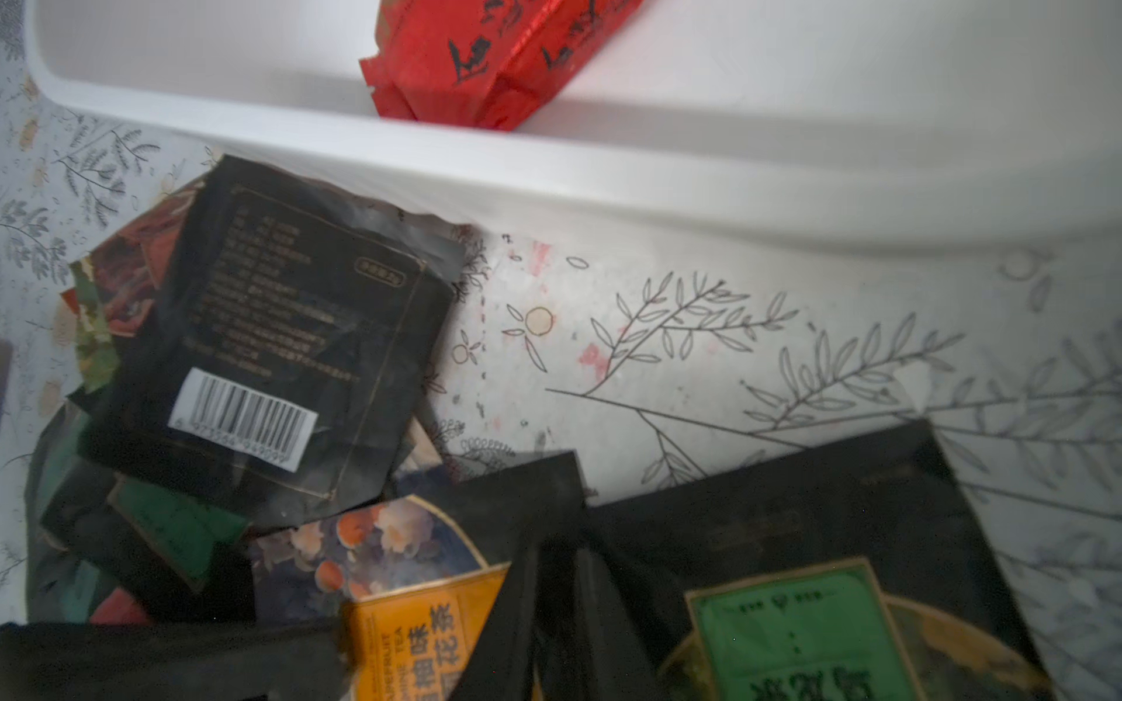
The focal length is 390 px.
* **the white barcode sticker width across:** 1.6 cm.
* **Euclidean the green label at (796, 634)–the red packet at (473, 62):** 15.1 cm.
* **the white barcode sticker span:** 3.8 cm.
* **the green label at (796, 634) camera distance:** 8.1 cm.
